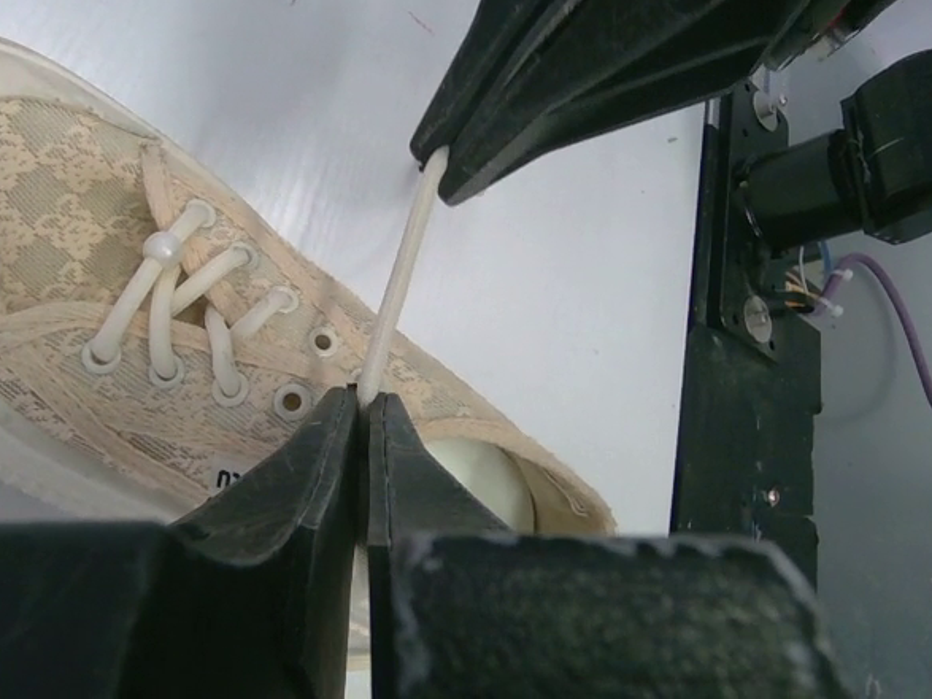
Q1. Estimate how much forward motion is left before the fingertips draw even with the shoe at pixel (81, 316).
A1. around 0.9 inches

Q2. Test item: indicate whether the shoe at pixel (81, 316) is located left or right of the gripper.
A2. left

